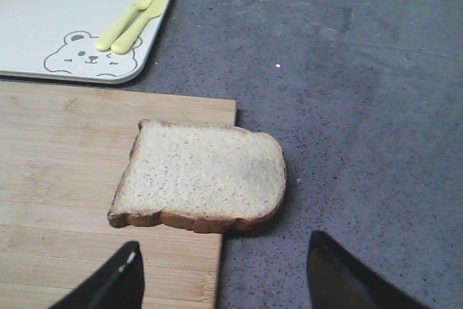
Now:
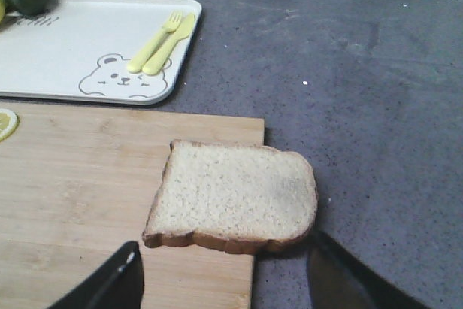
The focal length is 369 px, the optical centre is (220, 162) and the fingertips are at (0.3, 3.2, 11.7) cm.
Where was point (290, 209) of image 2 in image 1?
[259, 189]
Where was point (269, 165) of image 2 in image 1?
[239, 146]
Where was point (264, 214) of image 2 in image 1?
[232, 194]
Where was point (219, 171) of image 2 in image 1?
[189, 151]
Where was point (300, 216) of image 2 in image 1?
[268, 196]
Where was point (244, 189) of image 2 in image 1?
[214, 169]
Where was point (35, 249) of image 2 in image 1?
out of view
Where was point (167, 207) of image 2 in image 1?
[135, 186]
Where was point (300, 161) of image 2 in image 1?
[270, 142]
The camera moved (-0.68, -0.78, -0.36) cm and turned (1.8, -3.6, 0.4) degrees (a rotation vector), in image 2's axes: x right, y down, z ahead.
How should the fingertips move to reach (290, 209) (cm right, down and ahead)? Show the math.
In image 1: (259, 189)
Lens distortion: small
Without the rotation = (259, 189) rotated by (-1.8, 3.6, -0.4) degrees = (283, 201)
Disparity in y = 201 - 209 = -8 px, too small to triangulate
Depth ≈ 30.3 cm
Right of the camera = (x - centre x) × depth / focal length = (290 - 220) × 30.3 / 369 = 5.7 cm
Down from the camera = (y - centre y) × depth / focal length = (209 - 162) × 30.3 / 369 = 3.9 cm
Offset = (right, down, depth) - fingertips = (5.7, 3.9, 30.3) - (0.3, 3.2, 11.7) = (5.4, 0.7, 18.6) cm
If I closed now, would that point be between the fingertips? no
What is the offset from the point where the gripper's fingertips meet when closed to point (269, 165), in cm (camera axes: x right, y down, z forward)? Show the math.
In image 1: (239, 146)
Lens distortion: small
Without the rotation = (239, 146) rotated by (-1.8, 3.6, -0.4) degrees = (262, 157)
Disparity in y = 157 - 165 = -8 px, too small to triangulate
Depth ≈ 33.4 cm
Right of the camera = (x - centre x) × depth / focal length = (269 - 220) × 33.4 / 369 = 4.4 cm
Down from the camera = (y - centre y) × depth / focal length = (165 - 162) × 33.4 / 369 = 0.3 cm
Offset = (right, down, depth) - fingertips = (4.4, 0.3, 33.4) - (0.3, 3.2, 11.7) = (4.1, -2.9, 21.7) cm
If I closed now, would that point be between the fingertips? no
